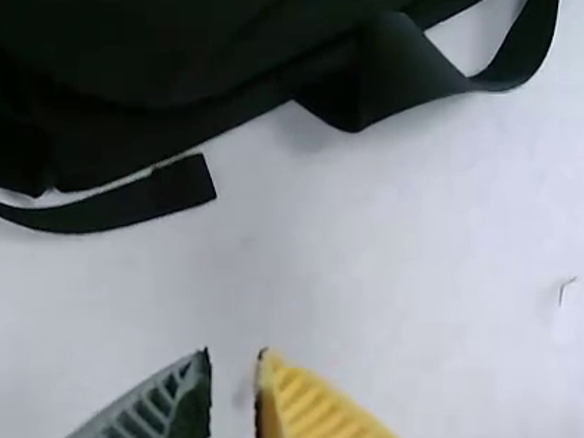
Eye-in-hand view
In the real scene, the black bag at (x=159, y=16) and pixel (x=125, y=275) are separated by 10.4 centimetres, point to point.
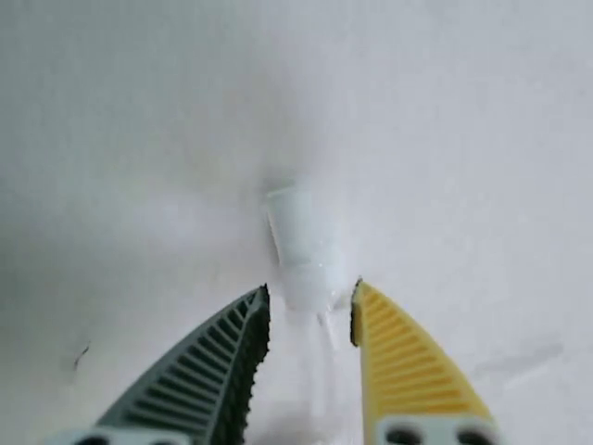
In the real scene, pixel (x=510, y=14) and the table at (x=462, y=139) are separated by 4.8 centimetres, point to point.
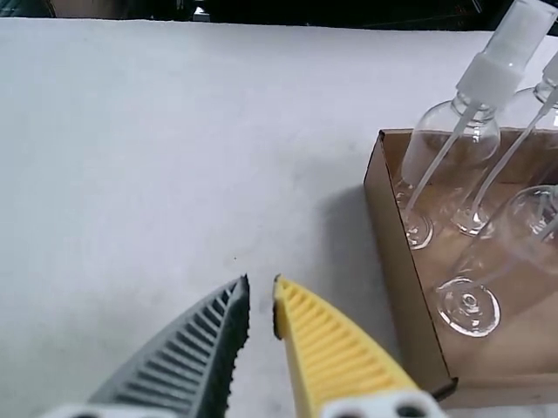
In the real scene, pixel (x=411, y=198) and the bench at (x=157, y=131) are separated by 20.5 centimetres, point to point.
